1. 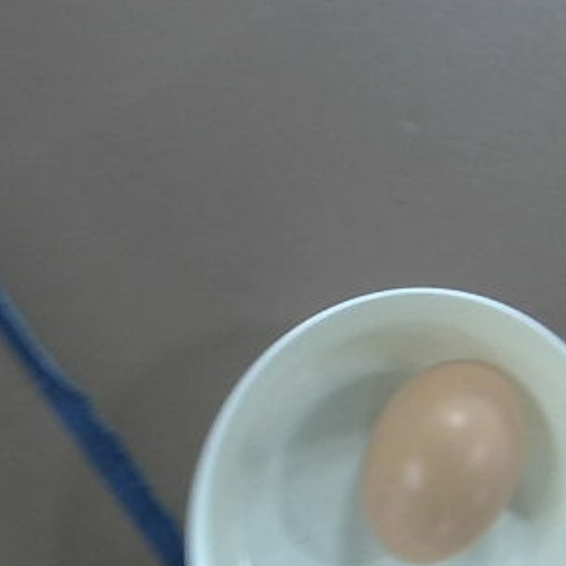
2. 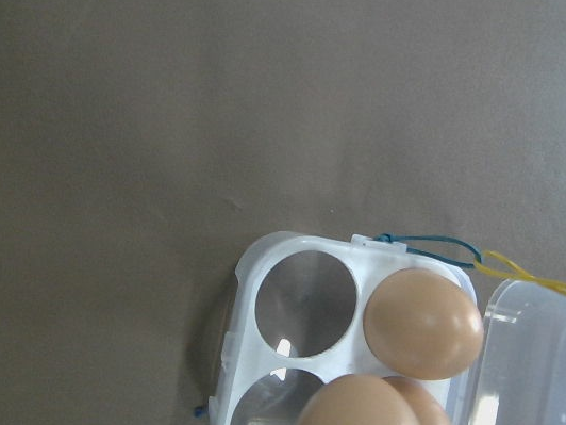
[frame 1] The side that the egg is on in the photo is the right.
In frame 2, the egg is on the right.
